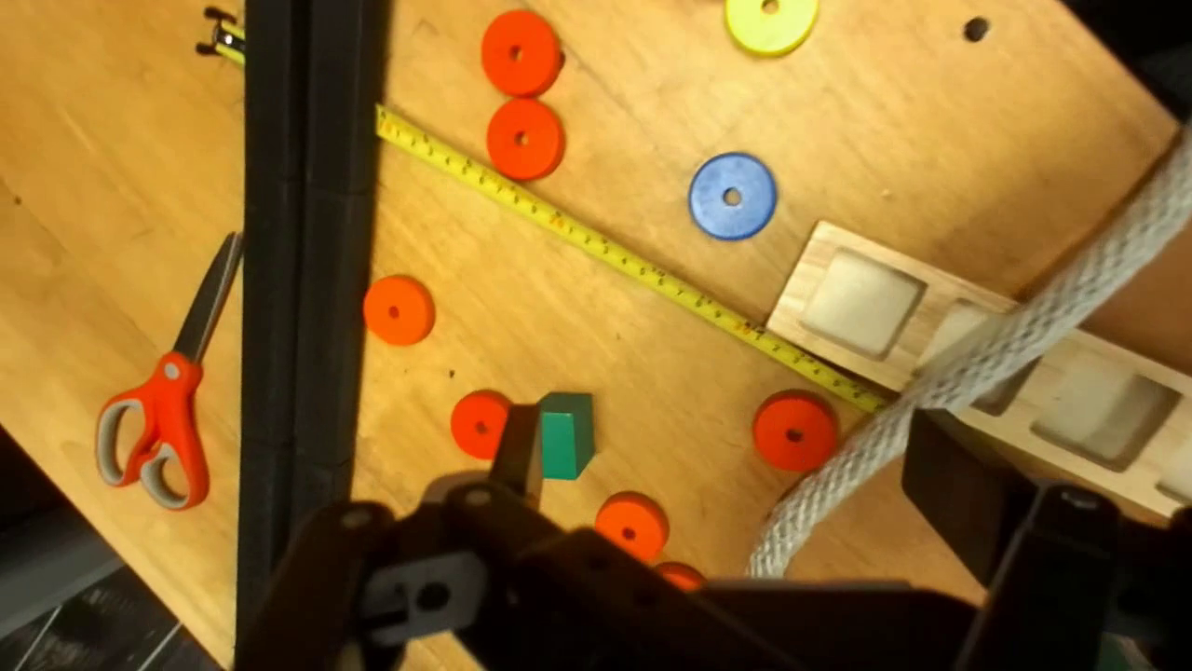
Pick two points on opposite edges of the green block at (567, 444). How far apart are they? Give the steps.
Physical size ≈ 4.1 cm
Opposite edges: (565, 394), (569, 479)
Size in pixels = √((569 − 565)² + (479 − 394)²) = 85 px
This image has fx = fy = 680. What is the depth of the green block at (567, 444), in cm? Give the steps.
Depth = focal length × physical size / size in pixels = 680 × 4.1 / 85 = 32.8 cm
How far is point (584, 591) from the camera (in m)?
0.086
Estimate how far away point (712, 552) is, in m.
0.344
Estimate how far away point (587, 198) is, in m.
0.320
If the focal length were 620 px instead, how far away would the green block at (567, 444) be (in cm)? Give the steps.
Depth = focal length × physical size / size in pixels = 620 × 4.1 / 85 = 29.9 cm
